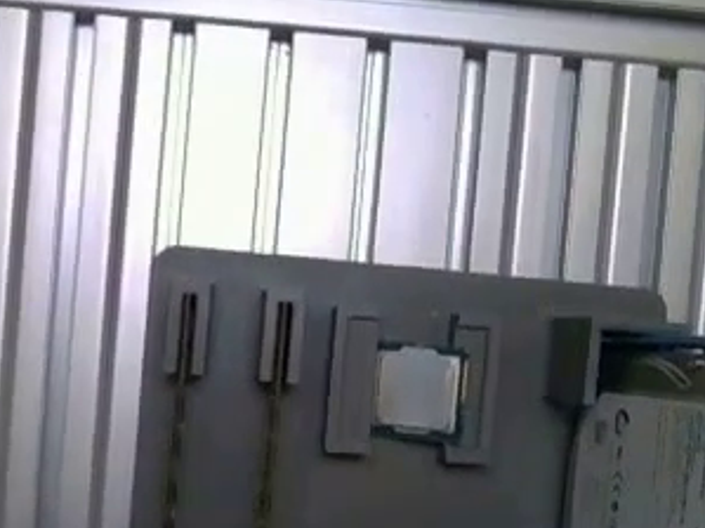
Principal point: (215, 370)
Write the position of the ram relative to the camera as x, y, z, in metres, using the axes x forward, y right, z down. (0.367, 0.020, 0.042)
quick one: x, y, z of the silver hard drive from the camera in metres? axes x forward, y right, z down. (0.276, 0.144, 0.047)
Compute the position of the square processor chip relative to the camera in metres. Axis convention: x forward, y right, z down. (0.361, 0.077, 0.008)
